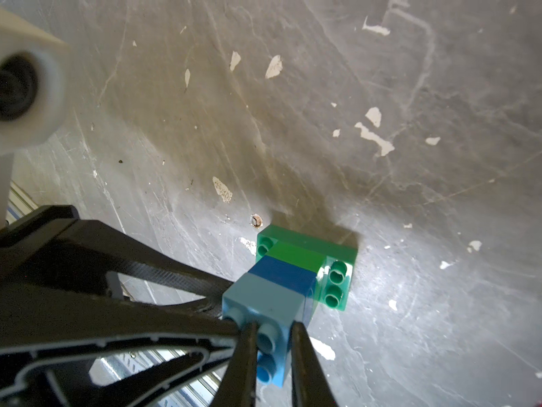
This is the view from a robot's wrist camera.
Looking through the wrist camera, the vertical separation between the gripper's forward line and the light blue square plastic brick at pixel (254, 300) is 0.013 metres up.
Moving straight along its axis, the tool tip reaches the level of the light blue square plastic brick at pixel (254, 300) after 0.006 metres.
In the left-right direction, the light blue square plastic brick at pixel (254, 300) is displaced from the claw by 0.007 metres to the left.
